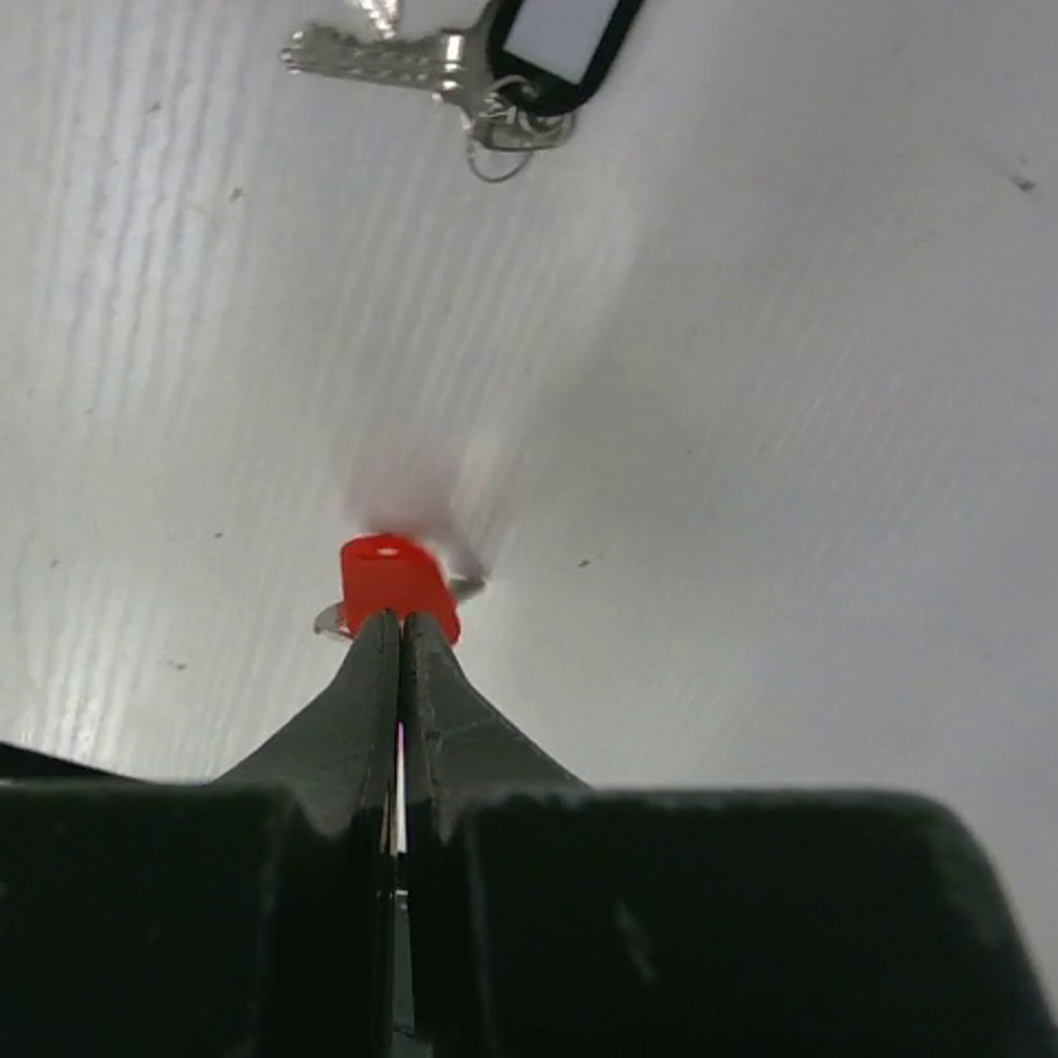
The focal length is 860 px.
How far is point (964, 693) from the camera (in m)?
0.207
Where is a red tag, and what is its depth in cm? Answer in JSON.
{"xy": [386, 571], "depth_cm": 17.6}
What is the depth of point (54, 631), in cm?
21.8
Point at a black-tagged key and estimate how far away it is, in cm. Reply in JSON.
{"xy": [558, 45], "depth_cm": 14.6}
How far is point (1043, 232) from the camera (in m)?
0.158
